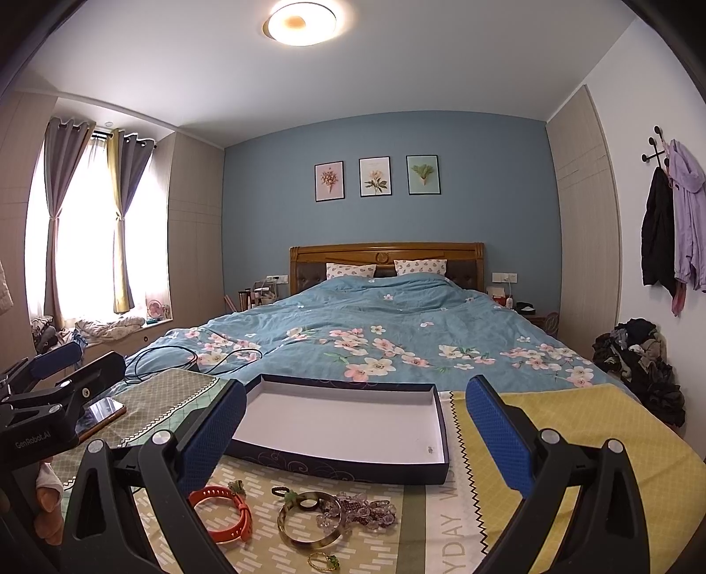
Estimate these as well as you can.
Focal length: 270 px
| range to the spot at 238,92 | 1.61 meters |
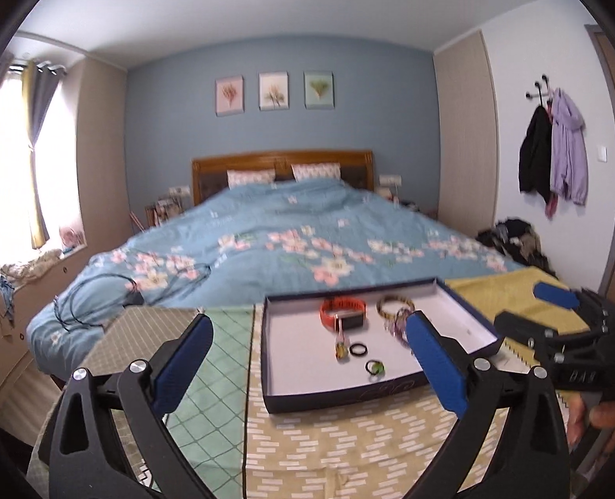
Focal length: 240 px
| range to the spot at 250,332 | 0.32 meters |
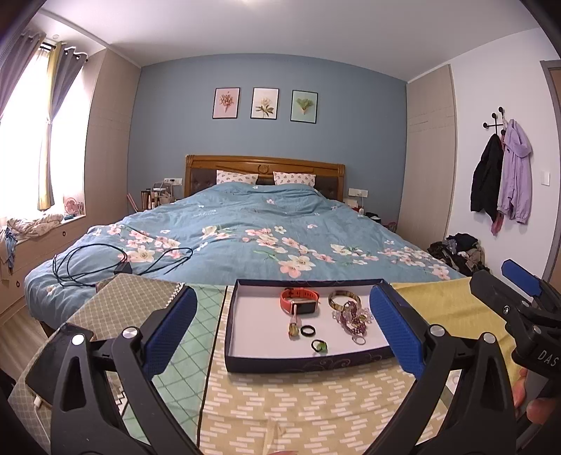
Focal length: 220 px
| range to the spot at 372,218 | 2.42 meters |
